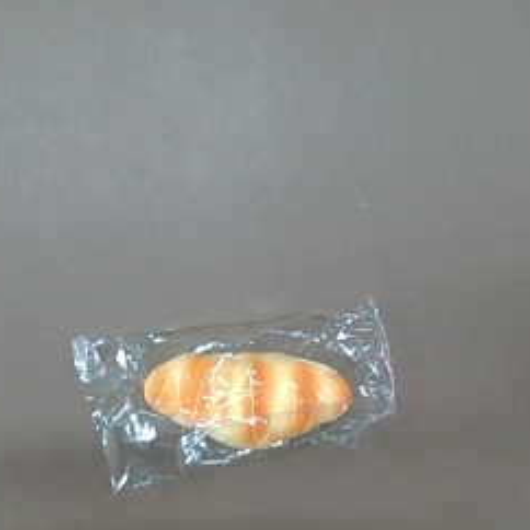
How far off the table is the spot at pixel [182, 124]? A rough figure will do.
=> 0 inches
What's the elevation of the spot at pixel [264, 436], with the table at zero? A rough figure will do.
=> 1 inch
